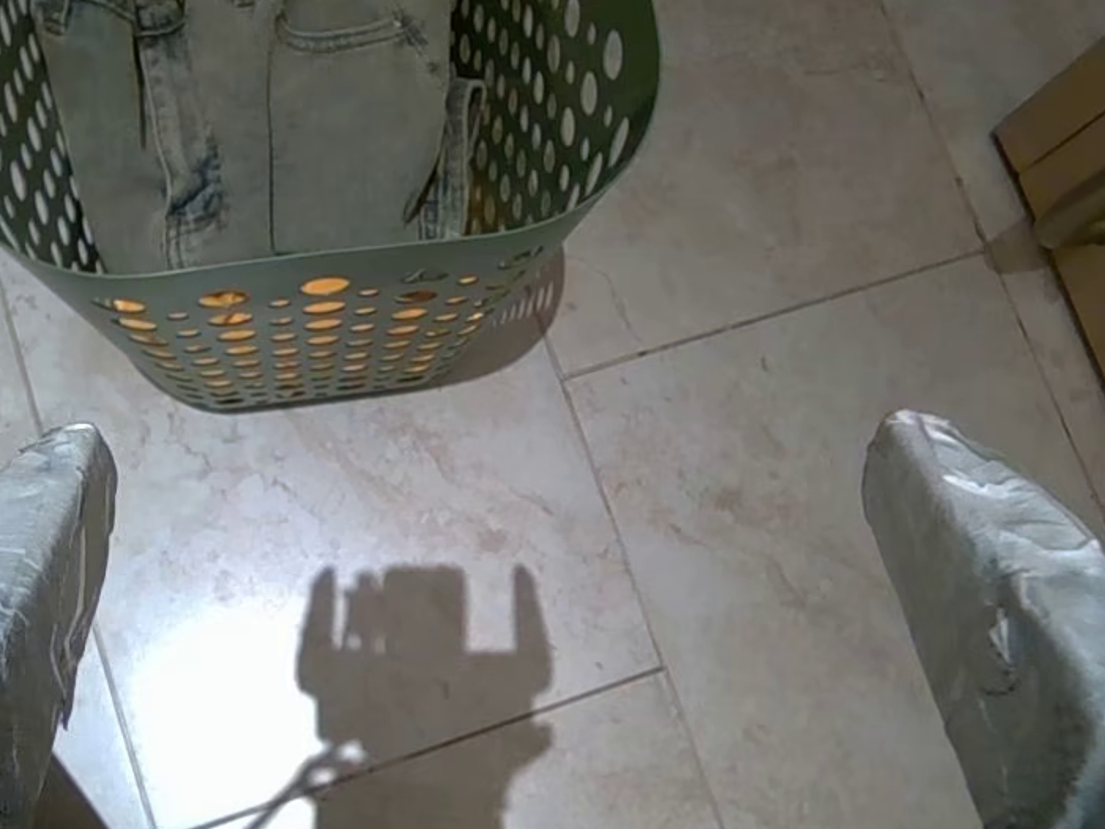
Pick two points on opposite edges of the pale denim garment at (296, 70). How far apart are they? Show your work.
Physical size ≈ 22.0 cm
Edge pixels: (57, 98), (447, 53)
Apparent size = √((447 - 57)² + (98 - 53)²) = 393 px
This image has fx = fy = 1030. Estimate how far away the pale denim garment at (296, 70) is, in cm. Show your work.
Depth = focal length · physical size / apparent size = 1030 · 22.0 / 393 = 57.7 cm
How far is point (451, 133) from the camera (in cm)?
61.5
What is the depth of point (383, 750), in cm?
65.4
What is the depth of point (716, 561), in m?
0.696
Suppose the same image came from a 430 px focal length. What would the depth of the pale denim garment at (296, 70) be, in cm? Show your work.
Depth = focal length · physical size / apparent size = 430 · 22.0 / 393 = 24.1 cm
